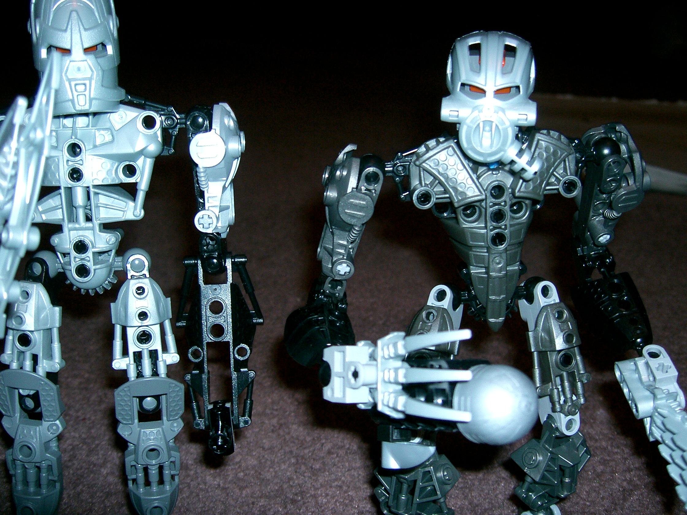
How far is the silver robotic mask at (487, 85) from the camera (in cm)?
25.4
